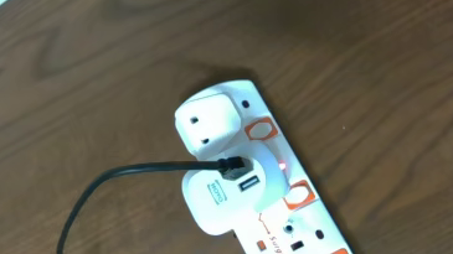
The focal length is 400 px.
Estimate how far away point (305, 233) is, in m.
0.281
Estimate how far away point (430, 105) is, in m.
0.289
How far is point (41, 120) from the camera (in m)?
0.389
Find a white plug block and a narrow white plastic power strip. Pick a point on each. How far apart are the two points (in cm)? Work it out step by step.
White plug block: pixel (206, 117), depth ≈ 30.7 cm
Narrow white plastic power strip: pixel (264, 205), depth ≈ 26.3 cm
Difference in the image plane ≈ 7.3 cm
Depth difference = 30.7 − 26.3 = 4.4 cm
Straight-line distance = √(difference in the image plane² + depth difference²) = √(7.3² + 4.4²) = 8.5 cm
